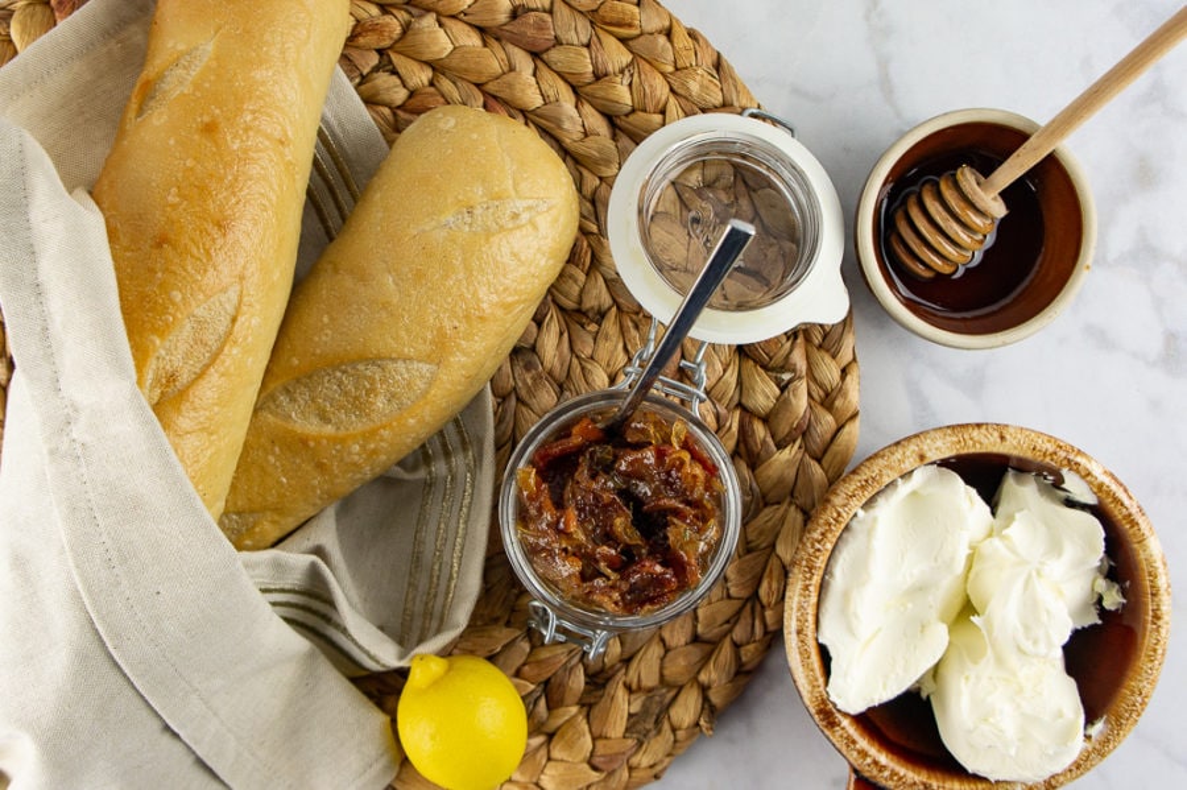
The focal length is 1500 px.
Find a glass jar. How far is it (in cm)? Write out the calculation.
Pixel: (583, 613)
Edges: (554, 640), (673, 402)
Size in the image = √((673 − 554)² + (640 − 402)²) = 266 px
Actual size ≈ 11.1 cm
Distance = focal length × actual size ÷ size in the image = 1500 × 11.1 ÷ 266 = 62.6 cm
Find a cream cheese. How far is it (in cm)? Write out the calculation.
Pixel: (898, 584)
Edges: (846, 711), (946, 471)
Size in the image = √((946 − 846)² + (711 − 471)²) = 260 px
Actual size ≈ 10.7 cm
Distance = focal length × actual size ÷ size in the image = 1500 × 10.7 ÷ 260 = 61.7 cm
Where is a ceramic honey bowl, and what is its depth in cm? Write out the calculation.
Pixel: (1008, 257)
Edges: (894, 144), (1055, 315)
Size in the image = √((1055 − 894)² + (315 − 144)²) = 235 px
Actual size ≈ 10.5 cm
Distance = focal length × actual size ÷ size in the image = 1500 × 10.5 ÷ 235 = 67.0 cm
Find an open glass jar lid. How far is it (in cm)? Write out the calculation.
Pixel: (720, 193)
Edges: (628, 158), (847, 301)
Size in the image = √((847 − 628)² + (301 − 158)²) = 262 px
Actual size ≈ 11.5 cm
Distance = focal length × actual size ÷ size in the image = 1500 × 11.5 ÷ 262 = 65.8 cm
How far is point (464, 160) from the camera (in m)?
0.625
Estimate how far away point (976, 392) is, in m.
0.717
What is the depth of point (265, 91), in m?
0.613
